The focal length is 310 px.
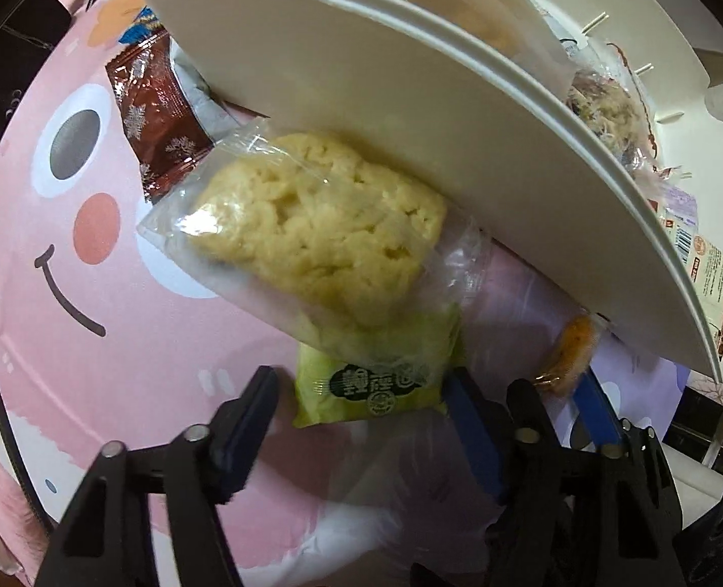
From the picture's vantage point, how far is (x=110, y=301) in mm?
107

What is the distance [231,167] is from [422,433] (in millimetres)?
132

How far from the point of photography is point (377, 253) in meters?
0.091

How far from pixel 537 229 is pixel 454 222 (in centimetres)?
2.9

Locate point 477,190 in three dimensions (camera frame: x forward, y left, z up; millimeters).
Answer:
(87, -35, 32)

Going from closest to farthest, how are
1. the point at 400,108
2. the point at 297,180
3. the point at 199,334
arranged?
the point at 400,108 → the point at 297,180 → the point at 199,334

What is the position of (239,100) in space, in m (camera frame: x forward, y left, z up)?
(0.097, 0.047, 0.074)

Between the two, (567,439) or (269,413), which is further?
(567,439)

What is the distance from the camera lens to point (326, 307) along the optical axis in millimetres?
93

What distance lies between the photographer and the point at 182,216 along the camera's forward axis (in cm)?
8.1

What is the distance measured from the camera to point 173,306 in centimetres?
11.3

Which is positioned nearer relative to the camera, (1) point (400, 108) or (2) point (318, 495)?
(1) point (400, 108)

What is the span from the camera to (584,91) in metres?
0.073

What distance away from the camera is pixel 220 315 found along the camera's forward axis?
11.6cm

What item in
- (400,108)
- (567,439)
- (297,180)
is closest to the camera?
(400,108)

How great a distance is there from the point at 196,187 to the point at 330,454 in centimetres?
11.9

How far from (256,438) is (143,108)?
0.428 ft

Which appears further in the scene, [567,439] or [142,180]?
[567,439]

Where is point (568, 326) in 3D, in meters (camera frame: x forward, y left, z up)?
(0.131, -0.104, -0.017)

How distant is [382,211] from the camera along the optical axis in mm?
92

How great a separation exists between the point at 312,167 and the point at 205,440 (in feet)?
0.274

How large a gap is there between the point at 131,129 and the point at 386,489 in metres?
0.201

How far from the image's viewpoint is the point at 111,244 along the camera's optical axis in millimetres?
106
